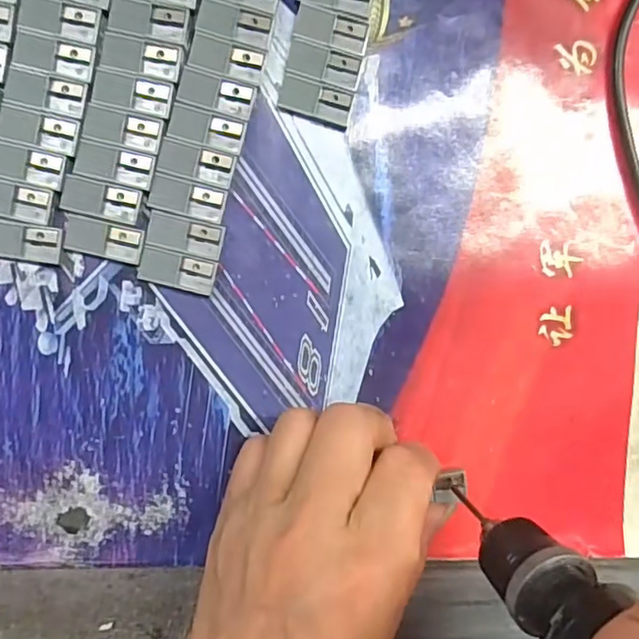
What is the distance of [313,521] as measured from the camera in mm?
184

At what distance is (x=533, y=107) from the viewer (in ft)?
0.796

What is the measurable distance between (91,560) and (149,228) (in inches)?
5.07

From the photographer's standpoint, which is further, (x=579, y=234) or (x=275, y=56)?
(x=579, y=234)

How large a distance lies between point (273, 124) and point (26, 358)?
0.128m

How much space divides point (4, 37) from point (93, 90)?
0.034 meters

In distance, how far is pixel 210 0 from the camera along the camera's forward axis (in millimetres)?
218

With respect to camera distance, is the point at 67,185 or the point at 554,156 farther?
the point at 554,156

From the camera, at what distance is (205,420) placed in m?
0.231

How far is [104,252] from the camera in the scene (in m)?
0.221

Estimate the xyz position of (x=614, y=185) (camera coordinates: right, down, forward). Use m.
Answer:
(0.125, -0.057, 0.250)

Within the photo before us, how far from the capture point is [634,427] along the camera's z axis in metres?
0.258

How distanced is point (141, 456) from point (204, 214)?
0.316 feet

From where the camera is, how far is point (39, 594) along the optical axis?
0.230m

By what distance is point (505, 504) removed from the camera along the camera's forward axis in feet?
0.821

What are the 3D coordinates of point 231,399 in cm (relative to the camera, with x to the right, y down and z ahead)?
(-3.5, 3.2, 23.3)

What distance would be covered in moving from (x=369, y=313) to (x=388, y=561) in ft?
0.317

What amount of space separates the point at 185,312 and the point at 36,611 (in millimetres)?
130

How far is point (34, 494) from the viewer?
225mm

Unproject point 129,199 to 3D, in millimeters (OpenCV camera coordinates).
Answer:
(-71, -45, 220)
